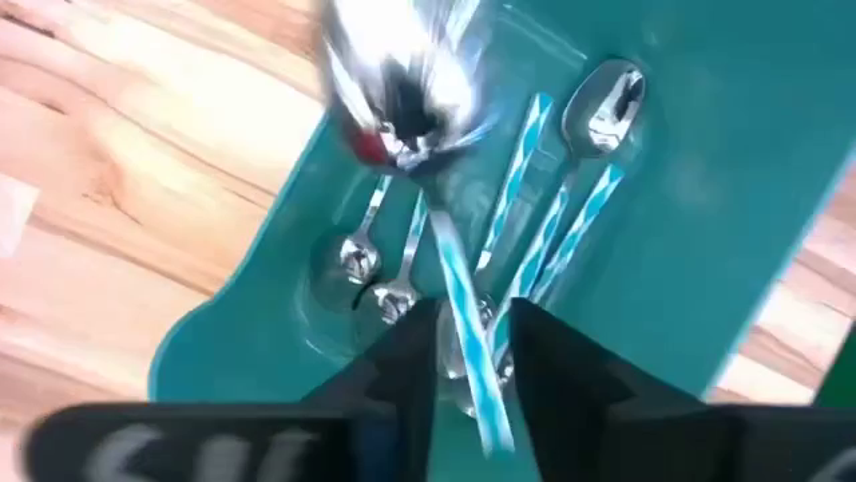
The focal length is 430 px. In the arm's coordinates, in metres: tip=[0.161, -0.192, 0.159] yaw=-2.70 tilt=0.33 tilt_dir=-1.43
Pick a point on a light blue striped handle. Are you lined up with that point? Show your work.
Light blue striped handle: at (542, 101)
Where the gripper would land: (426, 262)
Error right in the image ≈ 0.070 m
Error up in the image ≈ 0.099 m
Image right, in the arm's axes = (cos(yaw), sin(yaw)) = (cos(-2.70), sin(-2.70)) = (-0.904, -0.427)
Image up, in the arm's axes = (-sin(yaw), cos(yaw)) = (0.427, -0.904)
Move = error right · image right + error up · image up = 0.070 · (-0.904, -0.427) + 0.099 · (0.427, -0.904) = (-0.021, -0.119) m
Goal = tip + move = (0.161, -0.192) + (-0.021, -0.119) = (0.140, -0.311) m
Distance to move = √((-0.021)² + (-0.119)²) = 0.121 m
Lined up (within 0.02 m)? 0.121 ≥ 0.02, so no
